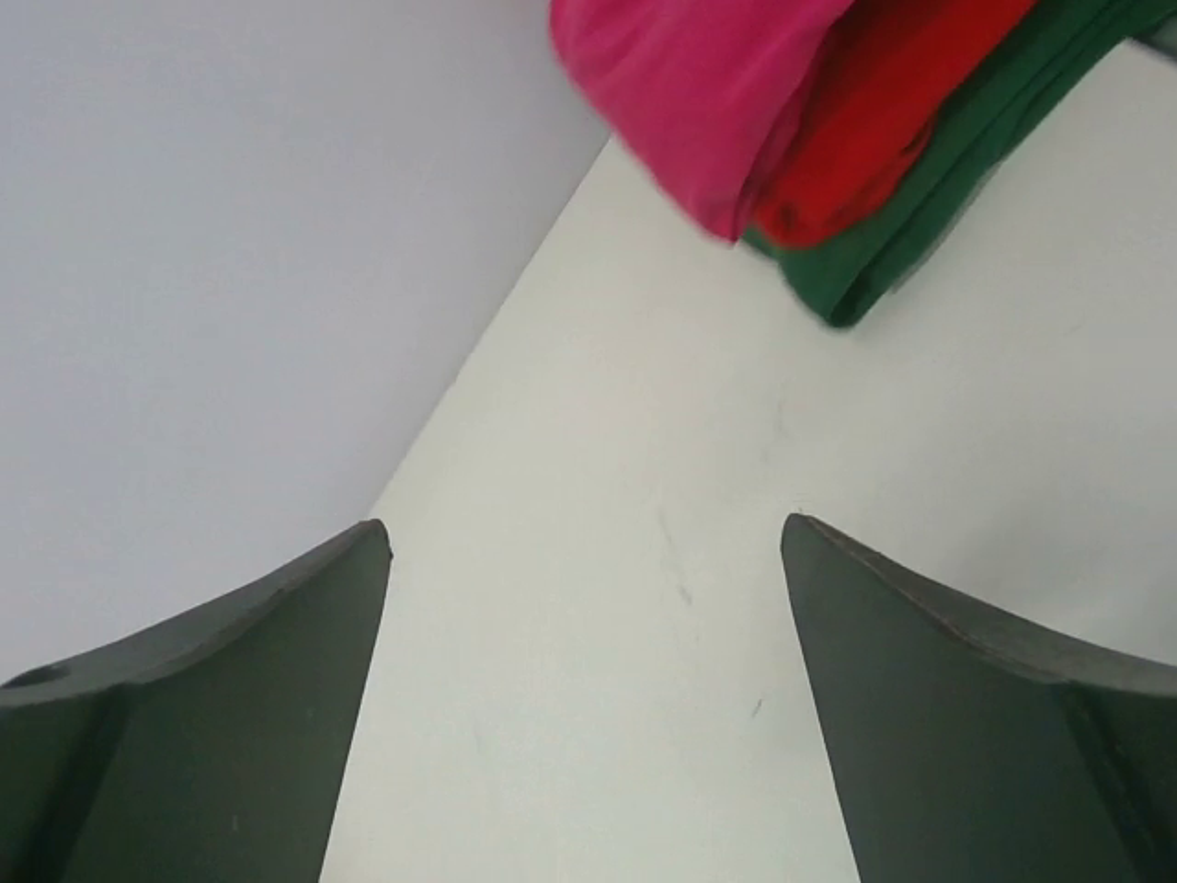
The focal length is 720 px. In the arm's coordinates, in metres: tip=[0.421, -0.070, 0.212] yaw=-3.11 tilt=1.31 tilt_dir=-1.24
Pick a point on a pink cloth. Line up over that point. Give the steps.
Pink cloth: pixel (701, 81)
Spot straight below the gripper: (1000, 586)
Gap right in the image ≈ -0.039 m
Gap up in the image ≈ 0.203 m
Image right, in the arm's axes = (cos(yaw), sin(yaw)) = (cos(-3.11), sin(-3.11)) = (-1.000, -0.032)
Image up, in the arm's axes = (-sin(yaw), cos(yaw)) = (0.032, -1.000)
Move = gap right * image right + gap up * image up = -0.039 * (-1.000, -0.032) + 0.203 * (0.032, -1.000) = (0.045, -0.202) m
Goal = tip + move = (0.421, -0.070) + (0.045, -0.202) = (0.466, -0.272) m
Length of the move = sqrt(0.045^2 + (-0.202)^2) = 0.207 m
Lined up before the move (within 0.02 m)? 0.207 >= 0.02, so no
